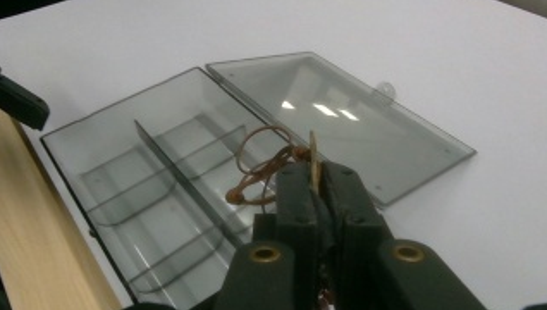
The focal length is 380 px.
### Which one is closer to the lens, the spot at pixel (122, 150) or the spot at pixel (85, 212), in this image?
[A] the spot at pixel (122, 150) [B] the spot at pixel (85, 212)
B

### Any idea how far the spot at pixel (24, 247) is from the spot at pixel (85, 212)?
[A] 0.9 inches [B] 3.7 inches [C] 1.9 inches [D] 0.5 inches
B

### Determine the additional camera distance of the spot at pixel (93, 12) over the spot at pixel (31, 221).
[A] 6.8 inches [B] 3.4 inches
A

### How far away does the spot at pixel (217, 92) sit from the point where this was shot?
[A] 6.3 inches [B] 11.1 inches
B

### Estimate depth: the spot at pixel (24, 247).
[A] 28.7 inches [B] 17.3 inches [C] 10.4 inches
C

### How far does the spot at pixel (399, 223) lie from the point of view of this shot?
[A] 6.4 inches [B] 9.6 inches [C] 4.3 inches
B

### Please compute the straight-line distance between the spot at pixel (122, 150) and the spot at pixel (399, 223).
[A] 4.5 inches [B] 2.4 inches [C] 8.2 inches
C

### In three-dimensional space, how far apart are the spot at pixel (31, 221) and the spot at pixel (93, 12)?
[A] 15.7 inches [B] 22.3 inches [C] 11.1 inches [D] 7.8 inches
C

